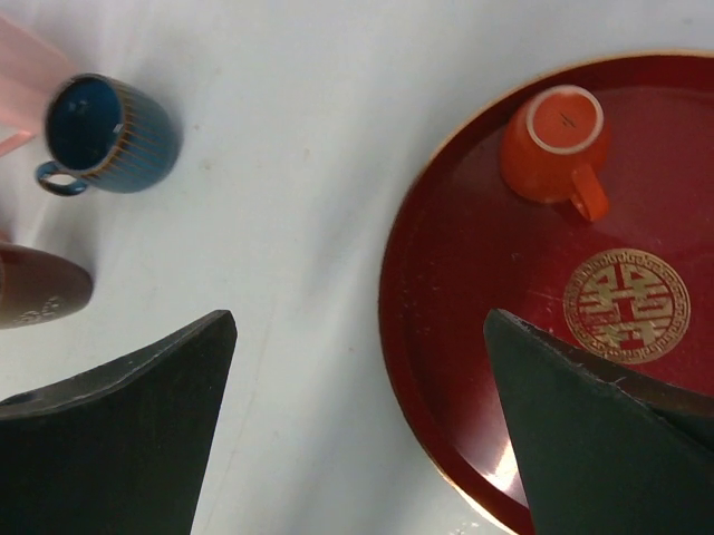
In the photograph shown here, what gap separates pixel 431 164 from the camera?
0.284 metres

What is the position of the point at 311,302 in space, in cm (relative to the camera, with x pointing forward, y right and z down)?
(32.4, -3.7, 2.4)

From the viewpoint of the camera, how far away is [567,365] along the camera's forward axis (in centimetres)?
9.4

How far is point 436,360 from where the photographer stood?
29.2 cm

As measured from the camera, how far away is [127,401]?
83 mm

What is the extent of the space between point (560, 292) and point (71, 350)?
0.398 m

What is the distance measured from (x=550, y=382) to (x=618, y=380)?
1.6cm

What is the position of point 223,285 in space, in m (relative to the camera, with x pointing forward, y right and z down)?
(0.344, -0.109, 0.012)

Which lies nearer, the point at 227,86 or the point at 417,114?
the point at 417,114

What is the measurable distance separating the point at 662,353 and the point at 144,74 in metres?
0.453

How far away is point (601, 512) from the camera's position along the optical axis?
8.0 centimetres

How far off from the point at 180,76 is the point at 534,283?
33.4 centimetres

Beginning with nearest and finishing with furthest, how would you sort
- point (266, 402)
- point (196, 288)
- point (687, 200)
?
point (687, 200) < point (266, 402) < point (196, 288)

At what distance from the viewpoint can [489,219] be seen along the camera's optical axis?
29.2 cm

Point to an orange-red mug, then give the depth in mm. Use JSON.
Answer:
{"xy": [553, 140], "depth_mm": 235}

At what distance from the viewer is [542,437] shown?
103mm

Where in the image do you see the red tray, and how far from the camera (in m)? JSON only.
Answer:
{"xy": [468, 334], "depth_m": 0.289}

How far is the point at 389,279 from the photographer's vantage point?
11.57 inches

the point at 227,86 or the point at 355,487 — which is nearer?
the point at 355,487
